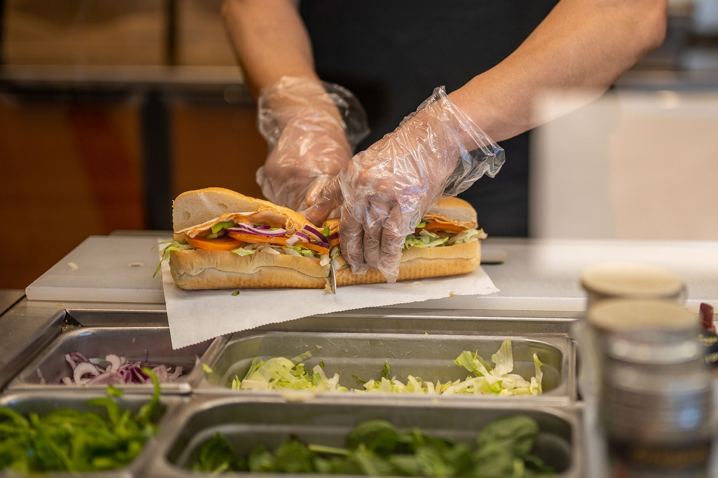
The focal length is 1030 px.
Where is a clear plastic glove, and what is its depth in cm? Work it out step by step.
Position in the image: (405, 181)
Edges: (340, 242), (471, 120)
Apparent size = √((471 − 340)² + (242 − 120)²) = 179 px
Actual size ≈ 16.6 cm
Depth = focal length × actual size ÷ apparent size = 1030 × 16.6 ÷ 179 = 95.5 cm
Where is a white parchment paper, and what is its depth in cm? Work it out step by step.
Position in the image: (294, 303)
Edges: (168, 314), (492, 283)
Apparent size = √((492 − 168)² + (314 − 283)²) = 325 px
Actual size ≈ 29.8 cm
Depth = focal length × actual size ÷ apparent size = 1030 × 29.8 ÷ 325 = 94.4 cm
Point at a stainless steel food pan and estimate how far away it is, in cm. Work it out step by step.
Position in the image: (341, 419)
Edges: (166, 430), (578, 426)
Apparent size = √((578 − 166)² + (430 − 426)²) = 412 px
Actual size ≈ 30.8 cm
Depth = focal length × actual size ÷ apparent size = 1030 × 30.8 ÷ 412 = 77.0 cm
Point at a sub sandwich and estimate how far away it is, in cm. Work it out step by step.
Position in the image: (298, 245)
Edges: (169, 242), (479, 247)
Apparent size = √((479 − 169)² + (247 − 242)²) = 310 px
Actual size ≈ 29.2 cm
Depth = focal length × actual size ÷ apparent size = 1030 × 29.2 ÷ 310 = 97.0 cm
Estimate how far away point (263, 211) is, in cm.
97.1
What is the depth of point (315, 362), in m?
0.910
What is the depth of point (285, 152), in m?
1.171
